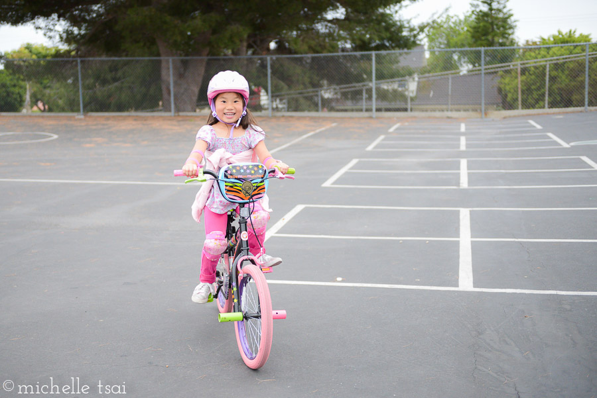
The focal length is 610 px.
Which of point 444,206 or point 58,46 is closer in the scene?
point 444,206

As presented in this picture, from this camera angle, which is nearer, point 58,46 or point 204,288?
point 204,288

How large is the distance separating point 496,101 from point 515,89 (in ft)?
2.72

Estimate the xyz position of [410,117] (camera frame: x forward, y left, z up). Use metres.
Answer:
(23.59, -4.38, 3.18)

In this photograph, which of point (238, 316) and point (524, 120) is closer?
point (238, 316)

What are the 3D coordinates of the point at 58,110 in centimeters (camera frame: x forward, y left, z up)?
(2595, 1027, 378)

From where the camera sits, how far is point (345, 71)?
24.7m

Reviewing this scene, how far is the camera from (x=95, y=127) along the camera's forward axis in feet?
70.3

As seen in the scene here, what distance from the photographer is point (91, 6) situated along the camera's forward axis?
2562cm

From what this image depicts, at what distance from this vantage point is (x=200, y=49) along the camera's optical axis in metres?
24.8

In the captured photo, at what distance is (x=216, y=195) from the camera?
4.13 metres

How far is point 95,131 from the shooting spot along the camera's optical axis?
20.3 m

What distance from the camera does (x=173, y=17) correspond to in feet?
74.6

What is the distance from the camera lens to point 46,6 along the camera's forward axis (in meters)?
24.4

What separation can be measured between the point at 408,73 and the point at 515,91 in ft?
13.7

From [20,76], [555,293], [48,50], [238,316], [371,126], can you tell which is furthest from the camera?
[48,50]

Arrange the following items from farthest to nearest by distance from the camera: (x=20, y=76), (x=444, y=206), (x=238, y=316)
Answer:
(x=20, y=76), (x=444, y=206), (x=238, y=316)

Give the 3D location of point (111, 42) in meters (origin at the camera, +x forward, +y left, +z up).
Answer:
(27.03, 8.33, 7.01)

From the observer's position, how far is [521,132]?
17516mm

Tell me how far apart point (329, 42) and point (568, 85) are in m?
10.6

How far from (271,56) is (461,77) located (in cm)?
772

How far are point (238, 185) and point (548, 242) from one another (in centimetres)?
426

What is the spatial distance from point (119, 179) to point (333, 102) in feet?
50.1
